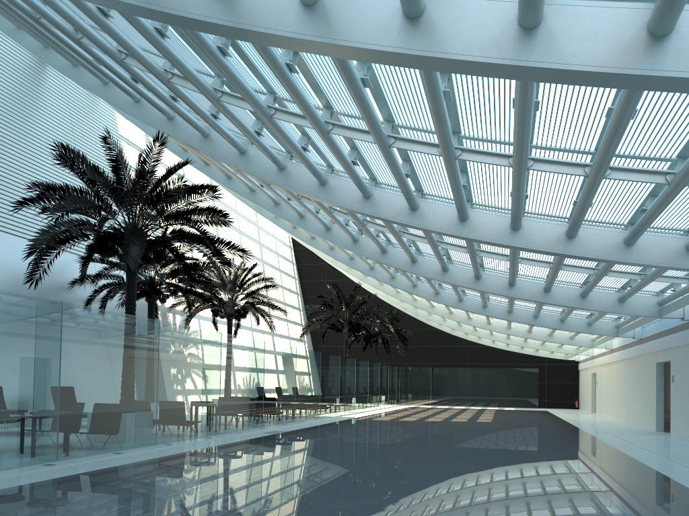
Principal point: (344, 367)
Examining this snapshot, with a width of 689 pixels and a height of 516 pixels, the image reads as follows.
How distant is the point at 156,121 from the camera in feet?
41.5

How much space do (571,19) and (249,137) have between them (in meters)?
6.81

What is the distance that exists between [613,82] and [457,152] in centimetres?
348

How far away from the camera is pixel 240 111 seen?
10375mm

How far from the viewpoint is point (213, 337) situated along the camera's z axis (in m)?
14.8

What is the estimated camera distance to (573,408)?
39155 mm

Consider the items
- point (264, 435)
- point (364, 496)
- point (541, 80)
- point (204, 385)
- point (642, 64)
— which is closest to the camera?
point (642, 64)

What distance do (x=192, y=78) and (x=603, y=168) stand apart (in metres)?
5.70

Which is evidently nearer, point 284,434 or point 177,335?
point 177,335

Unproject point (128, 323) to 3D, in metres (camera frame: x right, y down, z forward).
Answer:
(-4.21, -0.85, 11.46)

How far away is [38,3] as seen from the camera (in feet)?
29.1

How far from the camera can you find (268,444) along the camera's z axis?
13381 millimetres

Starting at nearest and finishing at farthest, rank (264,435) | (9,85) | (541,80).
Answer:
(541,80), (264,435), (9,85)

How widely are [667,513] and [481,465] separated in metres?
4.02

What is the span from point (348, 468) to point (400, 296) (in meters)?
20.7

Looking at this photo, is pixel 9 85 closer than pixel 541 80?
No

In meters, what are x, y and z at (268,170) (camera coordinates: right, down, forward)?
(-1.55, -3.99, 11.92)

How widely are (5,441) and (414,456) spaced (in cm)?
706

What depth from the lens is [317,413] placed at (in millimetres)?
23044

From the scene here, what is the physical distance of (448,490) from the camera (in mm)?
7848

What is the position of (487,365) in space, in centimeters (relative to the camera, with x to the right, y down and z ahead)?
(992, -13, 4071)

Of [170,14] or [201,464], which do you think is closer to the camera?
[170,14]

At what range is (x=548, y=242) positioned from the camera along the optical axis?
10443 millimetres
